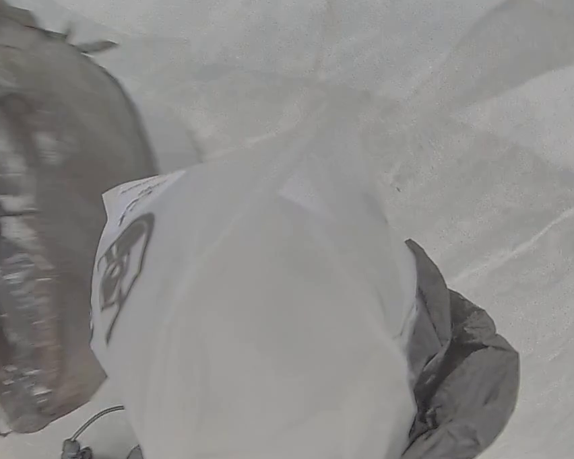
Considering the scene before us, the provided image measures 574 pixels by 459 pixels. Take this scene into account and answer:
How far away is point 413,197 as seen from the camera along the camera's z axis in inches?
12.85

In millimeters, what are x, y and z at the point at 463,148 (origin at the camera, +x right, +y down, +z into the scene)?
(160, -81, 309)

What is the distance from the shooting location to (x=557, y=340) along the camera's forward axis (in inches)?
12.84

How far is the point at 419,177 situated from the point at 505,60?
138 mm

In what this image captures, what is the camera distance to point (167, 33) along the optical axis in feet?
1.067

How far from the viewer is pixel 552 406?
341 millimetres

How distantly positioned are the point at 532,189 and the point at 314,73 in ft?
0.760

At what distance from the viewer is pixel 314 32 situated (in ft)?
1.010

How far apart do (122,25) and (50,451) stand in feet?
2.306

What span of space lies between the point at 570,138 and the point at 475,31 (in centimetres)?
13.4

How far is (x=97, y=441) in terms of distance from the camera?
1.549 ft

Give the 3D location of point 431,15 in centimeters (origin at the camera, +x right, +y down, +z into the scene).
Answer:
(12.1, -19.7, 28.6)

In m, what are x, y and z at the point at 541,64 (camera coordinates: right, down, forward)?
(0.227, -0.168, 0.276)

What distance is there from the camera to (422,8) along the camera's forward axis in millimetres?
286

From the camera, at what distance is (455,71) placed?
0.966ft

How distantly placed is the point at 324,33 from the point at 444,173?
16.6cm

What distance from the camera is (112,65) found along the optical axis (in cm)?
33.9

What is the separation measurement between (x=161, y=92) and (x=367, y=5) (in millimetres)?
204
